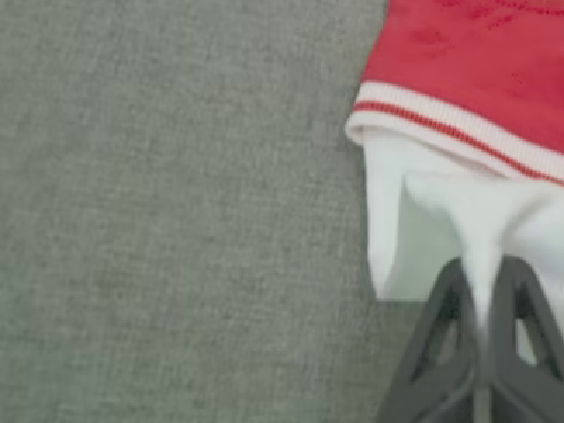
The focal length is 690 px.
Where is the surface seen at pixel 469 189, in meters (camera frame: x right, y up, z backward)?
(0.038, 0.005, -0.138)

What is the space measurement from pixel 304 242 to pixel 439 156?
0.117 ft

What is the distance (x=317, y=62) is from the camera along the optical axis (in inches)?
6.77

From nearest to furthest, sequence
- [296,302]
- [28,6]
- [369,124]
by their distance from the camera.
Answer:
[296,302], [369,124], [28,6]

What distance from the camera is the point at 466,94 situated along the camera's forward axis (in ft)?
0.520

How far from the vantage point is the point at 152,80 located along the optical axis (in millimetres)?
165

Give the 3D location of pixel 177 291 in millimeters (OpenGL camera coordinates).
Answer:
(-18, -15, -135)

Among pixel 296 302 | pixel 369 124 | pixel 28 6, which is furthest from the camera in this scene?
pixel 28 6

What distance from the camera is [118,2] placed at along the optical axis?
180mm

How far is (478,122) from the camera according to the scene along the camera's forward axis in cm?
15.3

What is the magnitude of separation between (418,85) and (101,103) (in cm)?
6.8

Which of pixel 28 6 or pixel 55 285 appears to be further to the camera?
pixel 28 6

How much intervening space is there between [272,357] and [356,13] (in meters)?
0.100

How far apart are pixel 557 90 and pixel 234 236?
0.285 feet

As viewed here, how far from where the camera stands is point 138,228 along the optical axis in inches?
5.63

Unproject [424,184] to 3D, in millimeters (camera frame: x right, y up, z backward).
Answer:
(28, 5, -137)

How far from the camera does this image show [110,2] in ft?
0.589

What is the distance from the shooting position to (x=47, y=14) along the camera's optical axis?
175mm

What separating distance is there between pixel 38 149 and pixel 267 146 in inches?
1.73

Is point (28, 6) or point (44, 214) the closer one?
point (44, 214)

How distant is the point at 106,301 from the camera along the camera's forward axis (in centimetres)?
13.4

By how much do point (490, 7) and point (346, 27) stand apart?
0.040m
